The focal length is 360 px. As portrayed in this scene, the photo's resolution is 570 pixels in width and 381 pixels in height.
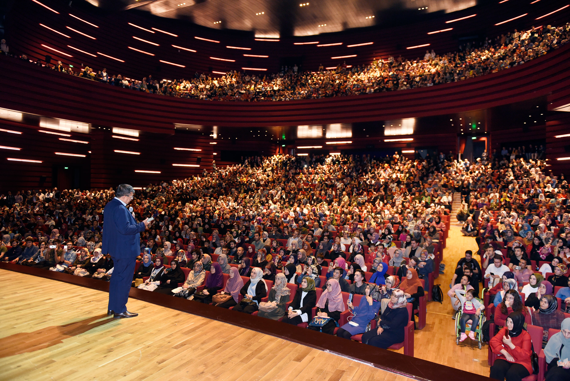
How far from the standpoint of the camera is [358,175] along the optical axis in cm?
1415

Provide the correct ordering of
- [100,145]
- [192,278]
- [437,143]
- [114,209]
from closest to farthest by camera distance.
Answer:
1. [114,209]
2. [192,278]
3. [100,145]
4. [437,143]

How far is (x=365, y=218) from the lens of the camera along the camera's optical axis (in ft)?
31.9

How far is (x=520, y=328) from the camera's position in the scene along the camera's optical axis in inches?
131

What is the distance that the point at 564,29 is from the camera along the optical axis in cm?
923

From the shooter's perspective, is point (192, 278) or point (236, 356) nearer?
point (236, 356)

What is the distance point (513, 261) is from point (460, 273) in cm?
107

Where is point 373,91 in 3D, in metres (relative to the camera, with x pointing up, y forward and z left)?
(3.81, 13.82, -3.39)

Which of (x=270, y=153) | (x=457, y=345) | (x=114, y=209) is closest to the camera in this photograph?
(x=114, y=209)

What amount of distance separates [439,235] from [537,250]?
6.09 ft

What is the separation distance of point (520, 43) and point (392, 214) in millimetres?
6626

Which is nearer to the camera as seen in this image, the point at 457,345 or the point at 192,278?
the point at 457,345

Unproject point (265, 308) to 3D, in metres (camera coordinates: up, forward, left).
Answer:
(-1.44, 4.39, 0.24)

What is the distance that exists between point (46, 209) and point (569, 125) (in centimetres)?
1715

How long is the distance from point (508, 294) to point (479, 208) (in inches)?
284

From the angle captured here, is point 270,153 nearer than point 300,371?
No

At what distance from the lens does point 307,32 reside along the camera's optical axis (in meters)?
19.3

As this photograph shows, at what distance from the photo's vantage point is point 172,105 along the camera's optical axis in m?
14.7

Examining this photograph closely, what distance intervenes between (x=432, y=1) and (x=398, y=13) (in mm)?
1628

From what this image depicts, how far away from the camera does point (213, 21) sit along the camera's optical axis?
1831cm

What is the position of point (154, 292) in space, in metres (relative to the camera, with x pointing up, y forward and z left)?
(-1.12, 3.96, 1.44)

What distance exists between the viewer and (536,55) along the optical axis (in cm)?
1002

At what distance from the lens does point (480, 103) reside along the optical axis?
38.4 ft
